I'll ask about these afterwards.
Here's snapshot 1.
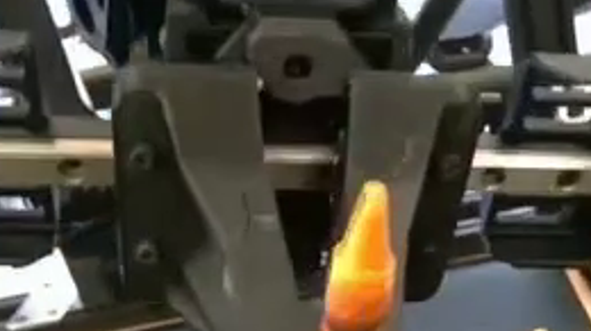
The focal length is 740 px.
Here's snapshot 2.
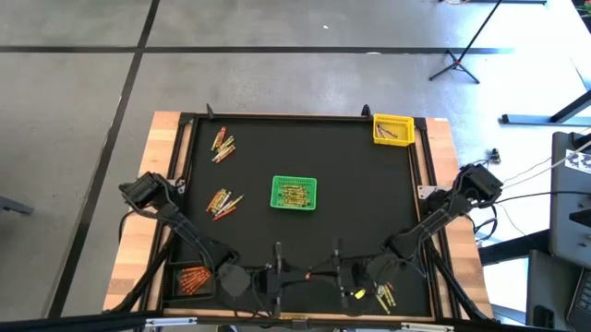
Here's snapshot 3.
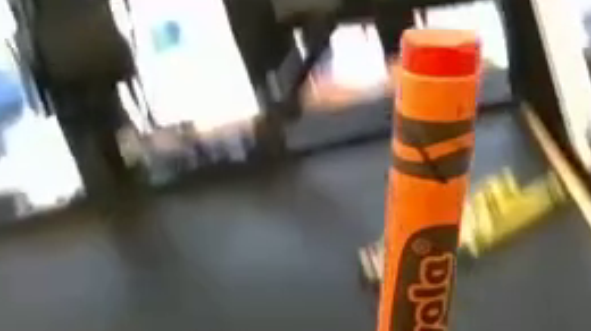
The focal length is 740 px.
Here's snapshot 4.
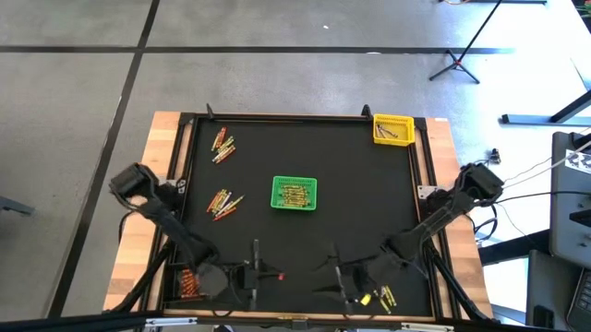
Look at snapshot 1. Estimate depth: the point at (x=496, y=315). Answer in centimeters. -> About 45.9cm.
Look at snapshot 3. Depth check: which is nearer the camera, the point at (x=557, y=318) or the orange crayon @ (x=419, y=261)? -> It looks like the orange crayon @ (x=419, y=261) is nearer.
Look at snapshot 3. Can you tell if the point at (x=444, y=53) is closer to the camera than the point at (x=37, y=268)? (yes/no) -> Yes
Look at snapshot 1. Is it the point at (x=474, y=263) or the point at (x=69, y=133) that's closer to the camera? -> That would be the point at (x=69, y=133).
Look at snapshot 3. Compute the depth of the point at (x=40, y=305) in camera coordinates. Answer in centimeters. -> Approximately 51.3cm.
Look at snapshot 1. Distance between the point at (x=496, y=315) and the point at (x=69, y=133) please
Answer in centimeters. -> 35.9cm or so.
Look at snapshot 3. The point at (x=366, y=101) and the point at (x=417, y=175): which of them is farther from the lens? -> The point at (x=366, y=101) lies farther out.
